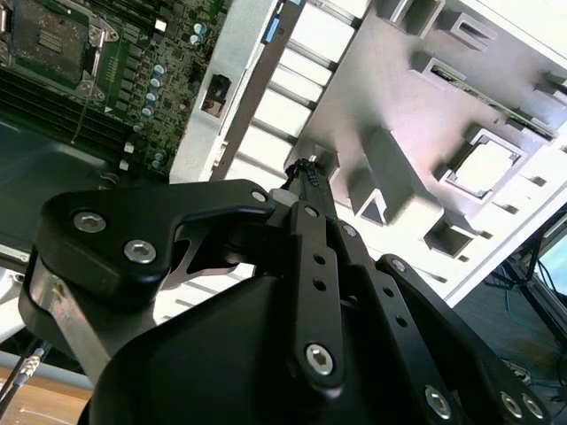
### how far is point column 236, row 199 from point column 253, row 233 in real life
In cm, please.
About 1.2 cm

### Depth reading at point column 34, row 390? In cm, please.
About 80.9 cm

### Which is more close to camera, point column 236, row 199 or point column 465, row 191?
Point column 236, row 199

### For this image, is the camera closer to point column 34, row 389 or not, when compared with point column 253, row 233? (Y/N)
N

